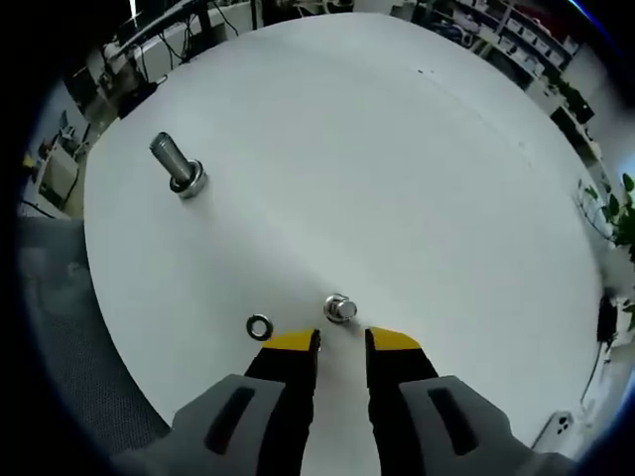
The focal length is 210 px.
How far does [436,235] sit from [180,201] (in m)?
0.235

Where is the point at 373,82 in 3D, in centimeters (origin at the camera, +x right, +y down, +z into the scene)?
(5.9, -21.9, 23.4)

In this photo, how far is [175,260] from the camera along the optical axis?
0.142 meters

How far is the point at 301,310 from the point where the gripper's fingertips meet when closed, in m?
0.035

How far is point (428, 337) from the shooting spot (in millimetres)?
138

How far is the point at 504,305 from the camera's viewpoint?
0.148m

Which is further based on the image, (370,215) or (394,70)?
(394,70)

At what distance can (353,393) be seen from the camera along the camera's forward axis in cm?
12.2

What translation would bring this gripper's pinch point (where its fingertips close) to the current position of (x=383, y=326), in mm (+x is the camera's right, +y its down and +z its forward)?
(26, 9, 11)

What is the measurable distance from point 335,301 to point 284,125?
0.178 m

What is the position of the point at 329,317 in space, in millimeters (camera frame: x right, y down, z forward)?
(-2, 56, 138)

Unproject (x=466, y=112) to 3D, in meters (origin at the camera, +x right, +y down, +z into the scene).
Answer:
(0.214, -0.199, 0.239)

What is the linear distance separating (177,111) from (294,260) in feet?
0.958

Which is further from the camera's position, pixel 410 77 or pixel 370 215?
pixel 410 77

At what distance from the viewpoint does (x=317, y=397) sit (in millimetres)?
119

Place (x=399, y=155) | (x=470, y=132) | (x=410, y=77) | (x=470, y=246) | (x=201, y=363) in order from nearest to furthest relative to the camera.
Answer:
(x=201, y=363) → (x=470, y=246) → (x=399, y=155) → (x=470, y=132) → (x=410, y=77)

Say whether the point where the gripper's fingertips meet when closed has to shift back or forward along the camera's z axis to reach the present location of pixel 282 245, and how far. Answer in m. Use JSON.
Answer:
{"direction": "forward", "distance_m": 0.025}

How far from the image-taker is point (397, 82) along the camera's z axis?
0.242m

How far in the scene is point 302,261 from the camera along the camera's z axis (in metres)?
0.150

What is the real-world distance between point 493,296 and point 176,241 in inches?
11.61

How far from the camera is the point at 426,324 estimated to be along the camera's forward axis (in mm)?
141

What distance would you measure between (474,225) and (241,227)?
0.695ft

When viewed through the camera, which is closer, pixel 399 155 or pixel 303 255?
pixel 303 255

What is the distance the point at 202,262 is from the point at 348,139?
0.569 ft

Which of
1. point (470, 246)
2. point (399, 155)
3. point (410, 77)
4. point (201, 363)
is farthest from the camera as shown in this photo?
point (410, 77)

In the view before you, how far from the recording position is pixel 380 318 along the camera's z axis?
0.141 meters

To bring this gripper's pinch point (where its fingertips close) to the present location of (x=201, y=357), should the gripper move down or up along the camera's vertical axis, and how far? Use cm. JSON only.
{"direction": "down", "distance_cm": 3.8}
